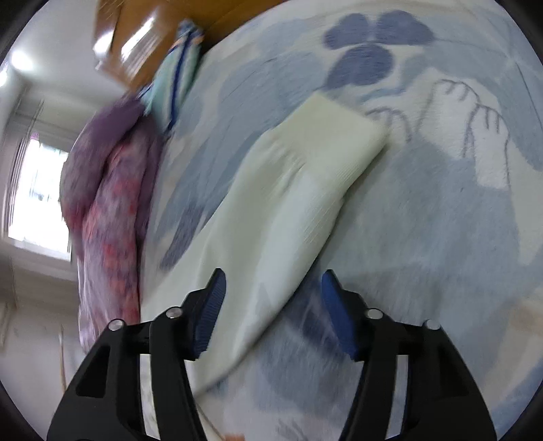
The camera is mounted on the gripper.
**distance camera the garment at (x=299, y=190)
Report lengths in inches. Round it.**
6in

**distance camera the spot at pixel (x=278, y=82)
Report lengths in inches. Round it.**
9in

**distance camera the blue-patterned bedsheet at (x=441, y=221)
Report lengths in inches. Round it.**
4in

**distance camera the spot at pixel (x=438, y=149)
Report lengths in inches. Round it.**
4in

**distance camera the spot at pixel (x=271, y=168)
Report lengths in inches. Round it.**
7in

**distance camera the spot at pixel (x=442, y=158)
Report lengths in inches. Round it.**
4in

